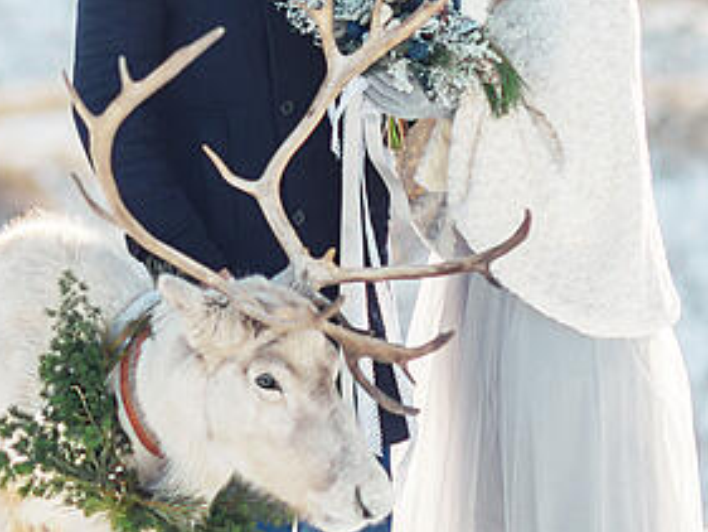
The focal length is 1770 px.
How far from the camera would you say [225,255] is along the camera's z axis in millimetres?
4033

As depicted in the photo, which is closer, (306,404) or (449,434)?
(306,404)

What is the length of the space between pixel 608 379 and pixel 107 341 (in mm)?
1144

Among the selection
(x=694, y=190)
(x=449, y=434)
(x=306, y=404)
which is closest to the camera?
(x=306, y=404)

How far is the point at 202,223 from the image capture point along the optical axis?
3914 mm

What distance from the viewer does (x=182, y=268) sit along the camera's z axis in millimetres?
3631

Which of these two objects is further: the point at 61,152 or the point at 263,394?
the point at 61,152

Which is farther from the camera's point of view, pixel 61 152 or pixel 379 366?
pixel 61 152

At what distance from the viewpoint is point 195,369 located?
365 centimetres

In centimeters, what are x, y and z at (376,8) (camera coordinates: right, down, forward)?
(5, -54, 371)

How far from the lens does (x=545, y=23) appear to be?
3.92 meters

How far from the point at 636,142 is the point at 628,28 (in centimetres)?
25

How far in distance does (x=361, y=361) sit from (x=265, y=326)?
0.60 meters

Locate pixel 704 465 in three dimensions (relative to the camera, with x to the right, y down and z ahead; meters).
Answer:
(2.68, 1.52, 13.72)

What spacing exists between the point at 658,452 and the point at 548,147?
75 cm

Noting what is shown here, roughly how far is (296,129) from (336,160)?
0.48 meters

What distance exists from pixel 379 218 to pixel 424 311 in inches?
10.7

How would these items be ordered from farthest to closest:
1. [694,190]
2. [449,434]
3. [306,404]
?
[694,190] > [449,434] > [306,404]

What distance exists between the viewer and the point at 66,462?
143 inches

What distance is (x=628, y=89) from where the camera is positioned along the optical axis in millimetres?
3907

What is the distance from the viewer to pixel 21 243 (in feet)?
13.6

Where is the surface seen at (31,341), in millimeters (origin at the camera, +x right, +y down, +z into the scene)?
(-721, 169, 3947)

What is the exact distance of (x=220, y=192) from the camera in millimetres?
4002
